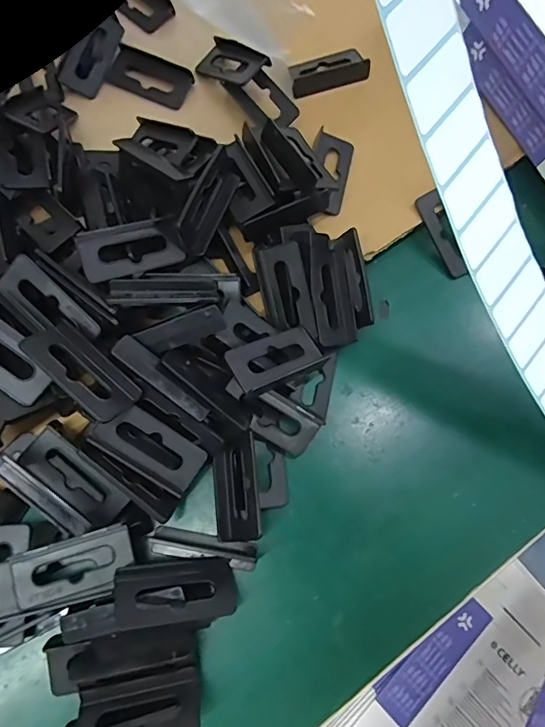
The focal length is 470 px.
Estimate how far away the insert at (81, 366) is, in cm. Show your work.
Edges: (38, 332), (124, 411)
Actual size: about 4.7 cm
Apparent size = sqrt((124 - 38)^2 + (411 - 332)^2) = 117 px
Distance = focal length * actual size / apparent size = 470 * 4.7 / 117 = 18.9 cm
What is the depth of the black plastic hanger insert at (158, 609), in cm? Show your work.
Edges: (114, 598), (238, 591)
Actual size: about 5.1 cm
Apparent size = sqrt((238 - 114)^2 + (598 - 591)^2) = 124 px
Distance = focal length * actual size / apparent size = 470 * 5.1 / 124 = 19.3 cm
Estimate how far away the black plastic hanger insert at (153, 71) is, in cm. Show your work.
Edges: (113, 62), (188, 93)
Actual size: about 4.7 cm
Apparent size = sqrt((188 - 113)^2 + (93 - 62)^2) = 81 px
Distance = focal length * actual size / apparent size = 470 * 4.7 / 81 = 27.3 cm
